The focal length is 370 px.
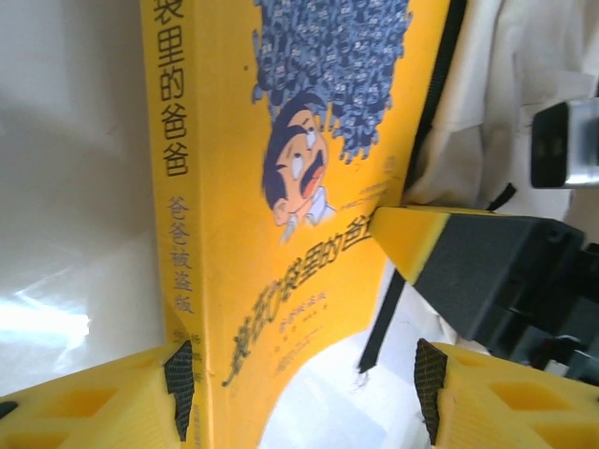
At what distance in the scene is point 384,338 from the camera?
0.909 ft

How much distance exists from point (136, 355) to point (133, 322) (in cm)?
4.6

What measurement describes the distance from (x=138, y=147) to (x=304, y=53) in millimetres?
57

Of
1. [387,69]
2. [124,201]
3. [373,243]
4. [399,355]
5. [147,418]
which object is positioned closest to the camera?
[147,418]

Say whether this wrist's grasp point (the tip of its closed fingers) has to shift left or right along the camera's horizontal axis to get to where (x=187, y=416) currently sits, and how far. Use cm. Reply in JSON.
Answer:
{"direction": "left", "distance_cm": 2.9}

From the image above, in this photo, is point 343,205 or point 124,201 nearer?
point 124,201

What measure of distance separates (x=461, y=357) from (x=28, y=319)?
11.3cm

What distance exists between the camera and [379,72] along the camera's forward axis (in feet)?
0.472

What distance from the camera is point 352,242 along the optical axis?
0.179m

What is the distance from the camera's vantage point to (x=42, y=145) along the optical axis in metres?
0.089

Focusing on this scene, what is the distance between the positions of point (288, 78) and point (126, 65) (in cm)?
4.4

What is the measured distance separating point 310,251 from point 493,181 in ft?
0.480

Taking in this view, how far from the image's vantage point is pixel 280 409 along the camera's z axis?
0.213m

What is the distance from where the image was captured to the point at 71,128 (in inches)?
3.60

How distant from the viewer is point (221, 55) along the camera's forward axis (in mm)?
84

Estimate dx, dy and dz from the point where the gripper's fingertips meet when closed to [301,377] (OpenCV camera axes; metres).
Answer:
(-0.001, 0.056, 0.122)

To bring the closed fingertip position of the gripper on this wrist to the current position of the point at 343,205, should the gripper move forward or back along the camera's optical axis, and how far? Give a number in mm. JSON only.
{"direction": "forward", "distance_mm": 67}

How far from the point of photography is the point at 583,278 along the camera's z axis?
0.148 m

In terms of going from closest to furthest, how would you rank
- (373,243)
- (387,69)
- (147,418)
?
(147,418)
(387,69)
(373,243)

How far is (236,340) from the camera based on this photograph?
0.388 ft

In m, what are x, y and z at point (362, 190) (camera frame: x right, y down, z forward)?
(0.028, -0.015, 0.168)

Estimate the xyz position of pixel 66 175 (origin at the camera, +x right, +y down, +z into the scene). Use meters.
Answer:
(-0.061, -0.012, 0.095)

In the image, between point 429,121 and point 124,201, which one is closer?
point 124,201

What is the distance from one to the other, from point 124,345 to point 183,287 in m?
0.046

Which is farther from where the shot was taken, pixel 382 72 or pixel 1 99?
pixel 382 72

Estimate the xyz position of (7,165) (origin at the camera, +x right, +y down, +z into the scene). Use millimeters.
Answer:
(-69, -13, 85)

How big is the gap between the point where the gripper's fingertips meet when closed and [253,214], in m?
0.044
